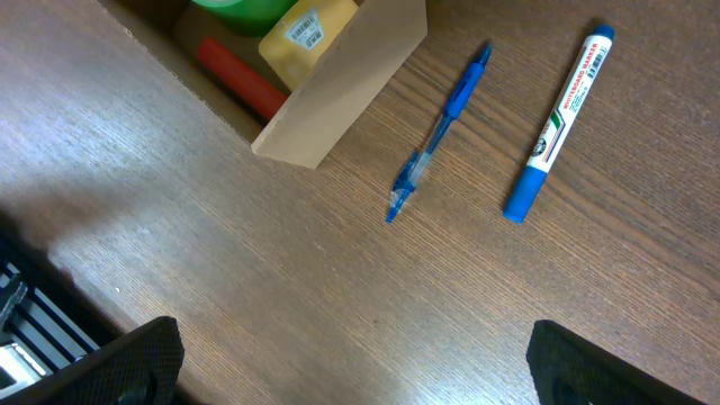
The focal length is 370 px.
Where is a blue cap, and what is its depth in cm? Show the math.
Position in the image: (531, 181)
Endpoints: (512, 219), (537, 169)
Apparent size = sqrt((537 - 512)^2 + (219 - 169)^2) = 56 px
Physical size ≈ 3.8 cm
Distance = focal length * physical size / apparent size = 370 * 3.8 / 56 = 25.1 cm
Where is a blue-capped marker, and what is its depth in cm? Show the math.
Position in the image: (599, 43)
Endpoints: (513, 220), (607, 25)
Apparent size = sqrt((607 - 513)^2 + (220 - 25)^2) = 216 px
Physical size ≈ 14.0 cm
Distance = focal length * physical size / apparent size = 370 * 14.0 / 216 = 24.0 cm
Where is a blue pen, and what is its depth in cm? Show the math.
Position in the image: (406, 183)
Endpoints: (388, 212), (491, 50)
Apparent size = sqrt((491 - 388)^2 + (212 - 50)^2) = 192 px
Physical size ≈ 13.7 cm
Distance = focal length * physical size / apparent size = 370 * 13.7 / 192 = 26.4 cm
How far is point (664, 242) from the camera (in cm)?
23.9
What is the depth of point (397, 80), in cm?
27.8
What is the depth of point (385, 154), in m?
0.281
